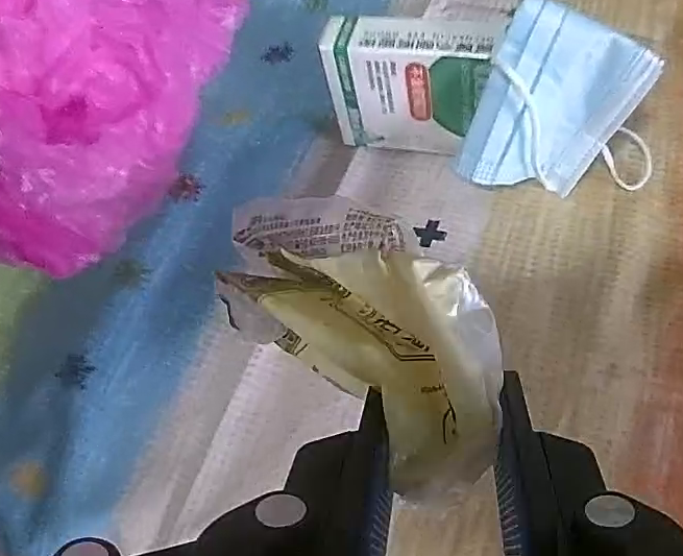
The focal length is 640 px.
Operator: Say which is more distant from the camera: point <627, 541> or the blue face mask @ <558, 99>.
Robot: the blue face mask @ <558, 99>
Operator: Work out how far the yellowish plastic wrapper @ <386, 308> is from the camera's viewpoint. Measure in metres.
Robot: ~0.115 meters
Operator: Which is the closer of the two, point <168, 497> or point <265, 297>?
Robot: point <265, 297>
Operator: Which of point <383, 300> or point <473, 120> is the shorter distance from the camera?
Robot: point <383, 300>
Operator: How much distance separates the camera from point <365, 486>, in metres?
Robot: ~0.088 meters
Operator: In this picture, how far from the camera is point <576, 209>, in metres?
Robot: ~0.290 meters
